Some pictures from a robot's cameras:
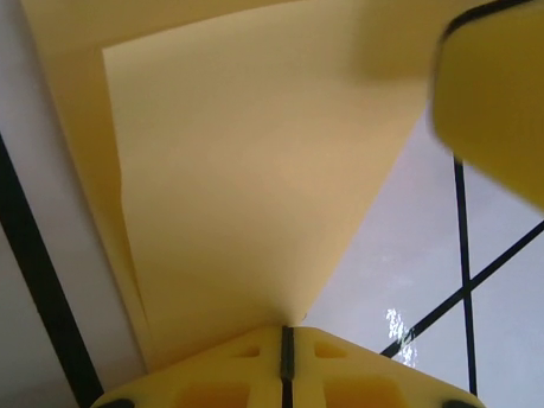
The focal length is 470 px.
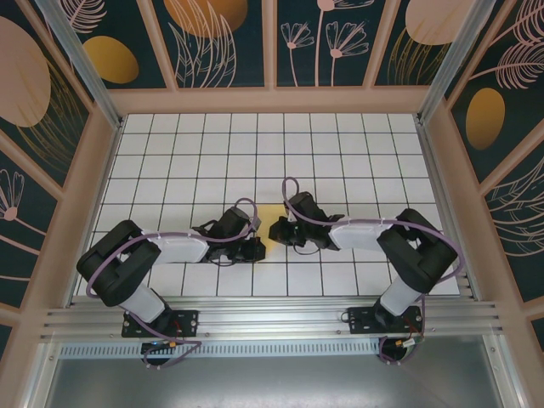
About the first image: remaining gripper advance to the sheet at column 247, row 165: 5 millimetres.
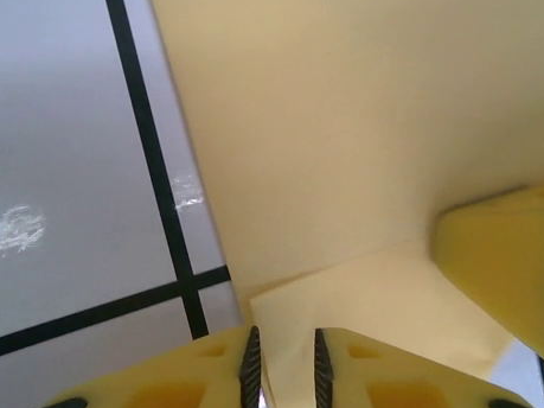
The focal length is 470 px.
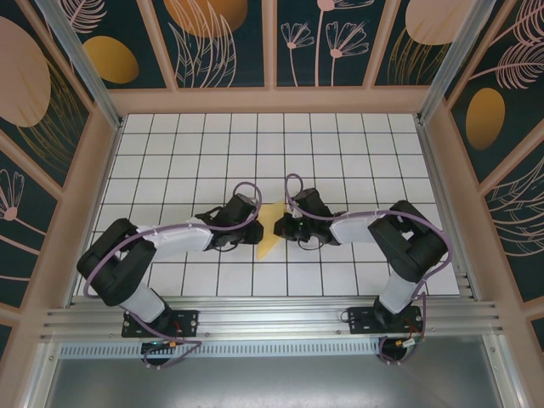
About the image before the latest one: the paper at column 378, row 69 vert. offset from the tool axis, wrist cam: 42 millimetres up.
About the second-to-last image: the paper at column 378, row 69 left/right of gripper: Right.
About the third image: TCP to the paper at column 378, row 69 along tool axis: 59 millimetres.
